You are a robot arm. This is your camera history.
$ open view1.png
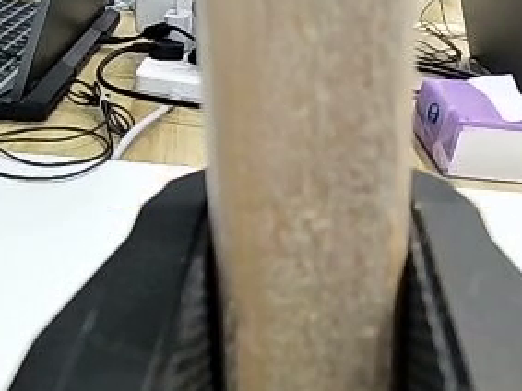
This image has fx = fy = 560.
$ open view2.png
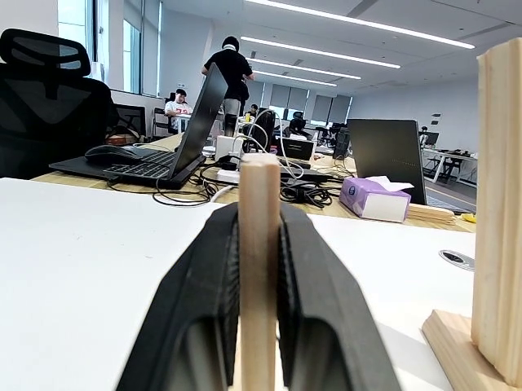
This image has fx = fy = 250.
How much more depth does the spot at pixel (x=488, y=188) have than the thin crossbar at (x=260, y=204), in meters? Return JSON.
{"estimate_m": 0.083}

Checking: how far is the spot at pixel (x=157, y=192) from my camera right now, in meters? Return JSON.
{"estimate_m": 0.498}

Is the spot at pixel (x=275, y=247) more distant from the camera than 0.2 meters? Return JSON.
{"estimate": false}

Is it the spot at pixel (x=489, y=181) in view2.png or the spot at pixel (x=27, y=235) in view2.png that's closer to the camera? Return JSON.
{"estimate": "spot at pixel (x=489, y=181) in view2.png"}

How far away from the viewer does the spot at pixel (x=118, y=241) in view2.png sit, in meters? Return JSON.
{"estimate_m": 0.308}

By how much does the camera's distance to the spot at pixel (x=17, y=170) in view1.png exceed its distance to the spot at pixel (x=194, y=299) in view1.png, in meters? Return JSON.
{"estimate_m": 0.408}

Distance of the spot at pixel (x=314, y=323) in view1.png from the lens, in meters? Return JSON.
{"estimate_m": 0.068}

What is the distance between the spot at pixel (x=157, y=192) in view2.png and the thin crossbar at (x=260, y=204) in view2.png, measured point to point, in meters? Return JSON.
{"estimate_m": 0.471}

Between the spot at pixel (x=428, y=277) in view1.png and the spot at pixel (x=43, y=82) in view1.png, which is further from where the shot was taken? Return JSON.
{"estimate": "spot at pixel (x=43, y=82) in view1.png"}

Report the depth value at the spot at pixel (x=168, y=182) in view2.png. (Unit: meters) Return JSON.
{"estimate_m": 0.519}

